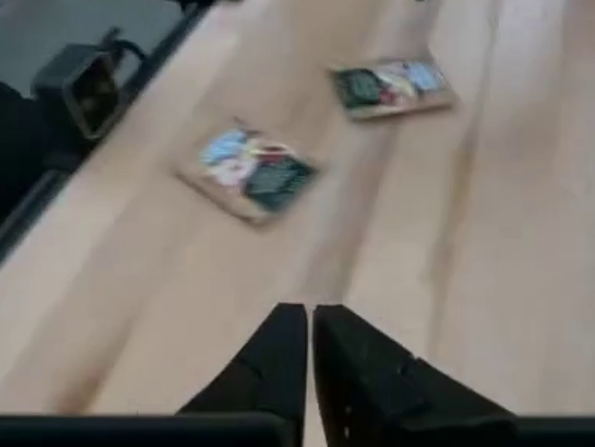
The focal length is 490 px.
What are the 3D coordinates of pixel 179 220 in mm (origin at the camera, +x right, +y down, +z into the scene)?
(-69, -2, 280)

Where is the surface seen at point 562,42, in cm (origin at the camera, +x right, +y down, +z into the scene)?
(19.4, -13.2, 37.4)

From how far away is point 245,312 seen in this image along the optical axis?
9.66 inches

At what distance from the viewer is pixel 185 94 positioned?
13.65 inches

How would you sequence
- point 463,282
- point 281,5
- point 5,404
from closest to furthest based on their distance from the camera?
point 5,404 < point 463,282 < point 281,5

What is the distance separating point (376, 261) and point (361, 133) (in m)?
0.097

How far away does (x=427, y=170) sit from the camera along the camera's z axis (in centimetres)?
30.1

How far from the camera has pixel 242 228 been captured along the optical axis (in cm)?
27.7

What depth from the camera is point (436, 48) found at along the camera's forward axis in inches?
14.63

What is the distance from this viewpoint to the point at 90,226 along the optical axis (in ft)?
0.911

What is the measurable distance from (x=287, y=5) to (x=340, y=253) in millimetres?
248

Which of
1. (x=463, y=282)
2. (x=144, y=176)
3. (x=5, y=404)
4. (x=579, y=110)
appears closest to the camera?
(x=5, y=404)

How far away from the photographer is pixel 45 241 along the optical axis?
0.271m

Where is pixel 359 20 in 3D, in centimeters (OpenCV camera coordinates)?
(4.9, -16.2, 39.7)

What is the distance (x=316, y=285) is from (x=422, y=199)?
0.084 meters

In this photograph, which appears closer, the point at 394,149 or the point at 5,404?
the point at 5,404

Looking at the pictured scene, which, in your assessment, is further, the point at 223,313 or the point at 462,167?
the point at 462,167

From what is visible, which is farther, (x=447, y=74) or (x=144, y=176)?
(x=447, y=74)

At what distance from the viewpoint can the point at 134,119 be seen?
0.331m

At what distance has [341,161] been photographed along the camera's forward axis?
12.03 inches

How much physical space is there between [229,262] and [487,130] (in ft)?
0.610

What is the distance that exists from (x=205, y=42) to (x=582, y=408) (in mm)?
340

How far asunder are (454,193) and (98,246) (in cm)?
20.7
